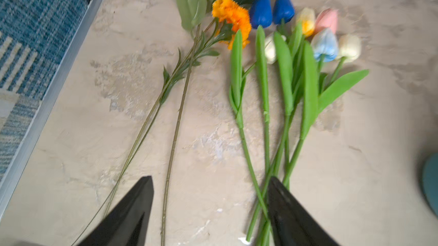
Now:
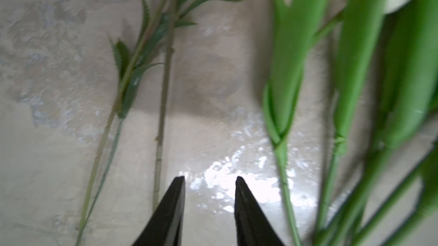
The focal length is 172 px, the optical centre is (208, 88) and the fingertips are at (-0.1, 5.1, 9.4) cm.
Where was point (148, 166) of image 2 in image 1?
[169, 134]
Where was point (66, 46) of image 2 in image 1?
[138, 72]
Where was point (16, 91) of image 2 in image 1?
[105, 92]
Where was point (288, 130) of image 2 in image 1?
[240, 106]
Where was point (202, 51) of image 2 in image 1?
[202, 76]
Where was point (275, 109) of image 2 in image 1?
[234, 96]
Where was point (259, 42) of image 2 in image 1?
[227, 73]
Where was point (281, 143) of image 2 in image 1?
[238, 113]
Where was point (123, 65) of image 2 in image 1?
[166, 79]
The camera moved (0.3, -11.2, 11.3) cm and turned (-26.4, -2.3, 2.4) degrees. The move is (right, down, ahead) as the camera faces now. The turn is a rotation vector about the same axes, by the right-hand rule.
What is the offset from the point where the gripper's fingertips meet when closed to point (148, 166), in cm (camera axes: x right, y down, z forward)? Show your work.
In image 1: (169, 134)
Lens distortion: small
Without the rotation = (169, 134) rotated by (26.4, 2.3, -2.4) degrees = (177, 55)
Shift in y = 55 - 166 = -111 px
Pixels from centre = 55 - 88 = -33 px
Depth = (focal length × move down - pixels from centre × move ahead) / shift = (172 × (-11.2) - (-33) × 11.3) / (-111) = (-1926.4 - (-372.9)) / (-111) = -1553.5 / (-111) = 14.0 cm
Right of the camera ≈ -4.9 cm
Down from the camera ≈ 6.0 cm
From the fingertips = (right, down, depth) - fingertips = (-4.9, 6.0, 14.0) - (-0.1, 5.1, 9.4) = (-4.8, 0.9, 4.6) cm
Between the fingers? no
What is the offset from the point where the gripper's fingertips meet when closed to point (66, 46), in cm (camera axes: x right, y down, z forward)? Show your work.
In image 1: (138, 72)
Lens distortion: small
Without the rotation = (138, 72) rotated by (26.4, 2.3, -2.4) degrees = (133, -14)
Shift in x = 133 - 66 = 67 px
Pixels from centre = 133 - 208 = -75 px
Depth = (focal length × move right - pixels from centre × move ahead) / shift = (172 × 0.3 - (-75) × 11.3) / 67 = (51.6 - (-847.5)) / 67 = 899.1 / 67 = 13.4 cm
Right of the camera ≈ -11.0 cm
Down from the camera ≈ -3.1 cm
From the fingertips = (right, down, depth) - fingertips = (-11.0, -3.1, 13.4) - (-0.1, 5.1, 9.4) = (-10.9, -8.2, 4.0) cm
Between the fingers? no
